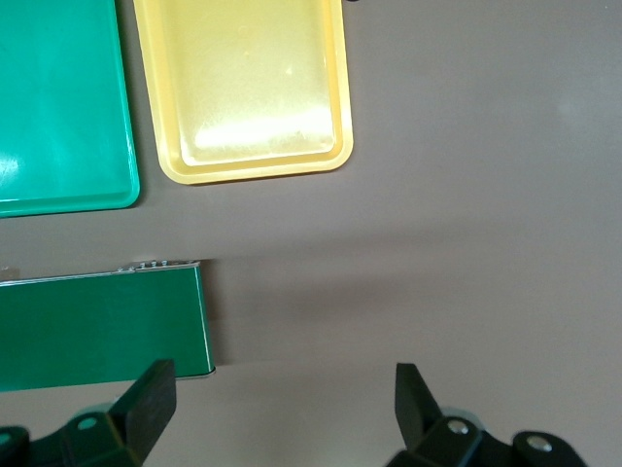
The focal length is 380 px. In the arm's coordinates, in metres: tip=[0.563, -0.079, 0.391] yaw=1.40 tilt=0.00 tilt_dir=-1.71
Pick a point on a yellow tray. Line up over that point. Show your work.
Yellow tray: pixel (249, 92)
Where the gripper would land: (304, 244)
Error right in the picture ≈ -0.074 m
Error up in the picture ≈ 0.215 m
Picture right, in the arm's axes = (cos(yaw), sin(yaw)) = (cos(1.40), sin(1.40)) = (0.170, 0.985)
Picture up, in the arm's axes = (-sin(yaw), cos(yaw)) = (-0.985, 0.170)
Move = error right × picture right + error up × picture up = -0.074 × (0.170, 0.985) + 0.215 × (-0.985, 0.170) = (-0.224, -0.036) m
Goal = tip + move = (0.563, -0.079) + (-0.224, -0.036) = (0.339, -0.115) m
Distance to move = √((-0.224)² + (-0.036)²) = 0.227 m
Lined up before moving (within 0.02 m)? 0.227 ≥ 0.02, so no
